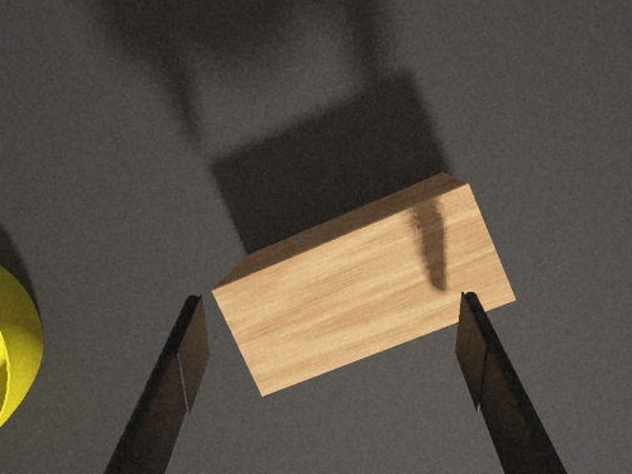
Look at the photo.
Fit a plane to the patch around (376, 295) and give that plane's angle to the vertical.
90 degrees
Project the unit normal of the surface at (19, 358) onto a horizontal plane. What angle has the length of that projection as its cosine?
5 degrees
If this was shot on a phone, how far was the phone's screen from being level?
13 degrees
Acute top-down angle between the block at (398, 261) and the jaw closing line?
23 degrees
